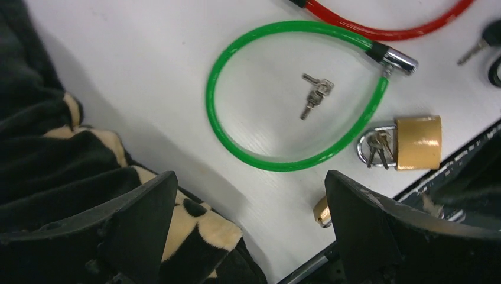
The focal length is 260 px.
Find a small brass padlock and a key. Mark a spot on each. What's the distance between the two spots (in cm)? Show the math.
Small brass padlock: at (416, 130), depth ~ 31.0 cm
Key: at (487, 41), depth ~ 29.6 cm
Gap in the image plane ~ 12.6 cm
Depth gap = 31.0 - 29.6 = 1.4 cm
Straight-line distance = sqrt(gap in the image plane**2 + depth gap**2) = sqrt(12.6**2 + 1.4**2) = 12.7 cm
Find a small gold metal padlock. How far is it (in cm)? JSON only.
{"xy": [321, 210], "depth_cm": 33.1}
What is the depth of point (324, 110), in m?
0.333
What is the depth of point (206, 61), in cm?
33.8
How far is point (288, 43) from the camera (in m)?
0.323
